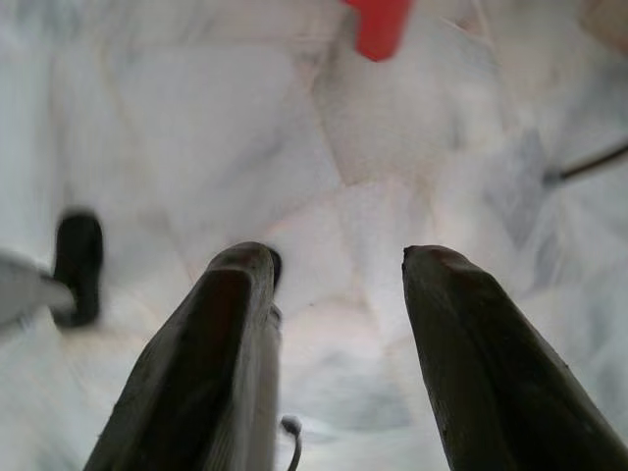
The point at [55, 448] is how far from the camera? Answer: 661 millimeters
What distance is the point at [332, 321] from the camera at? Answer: 670 millimeters
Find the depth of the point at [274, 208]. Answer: 660 millimeters
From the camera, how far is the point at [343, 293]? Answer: 669 millimeters
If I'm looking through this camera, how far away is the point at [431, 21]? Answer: 665 millimeters
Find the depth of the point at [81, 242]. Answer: 631 millimeters
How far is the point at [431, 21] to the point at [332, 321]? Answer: 531 millimeters
